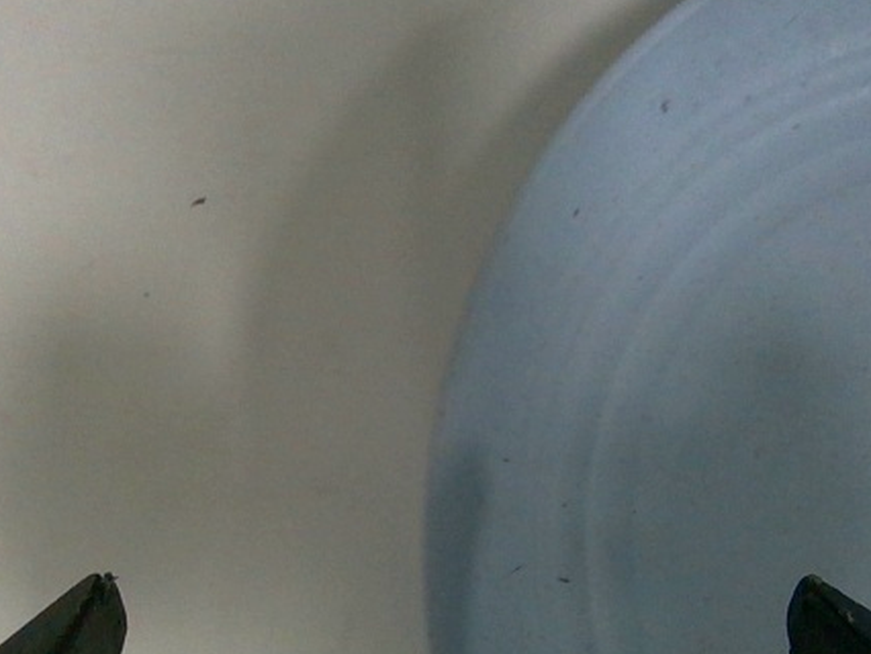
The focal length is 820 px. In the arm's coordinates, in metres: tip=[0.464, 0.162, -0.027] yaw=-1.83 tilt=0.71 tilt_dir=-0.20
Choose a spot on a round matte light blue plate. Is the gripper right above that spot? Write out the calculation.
Round matte light blue plate: at (735, 419)
Spot straight below the gripper: (424, 577)
Offset right in the picture ≈ 0.054 m
Offset up in the picture ≈ 0.028 m
Picture right, in the arm's axes = (cos(yaw), sin(yaw)) = (cos(-1.83), sin(-1.83)) = (-0.256, -0.967)
Picture up, in the arm's axes = (-sin(yaw), cos(yaw)) = (0.967, -0.256)
Move = offset right × picture right + offset up × picture up = 0.054 × (-0.256, -0.967) + 0.028 × (0.967, -0.256) = (0.013, -0.059) m
Target = tip + move = (0.464, 0.162) + (0.013, -0.059) = (0.477, 0.103) m
Length of the move = √(0.013² + (-0.059)²) = 0.060 m
Lined up (within 0.02 m)? 0.060 ≥ 0.02, so no
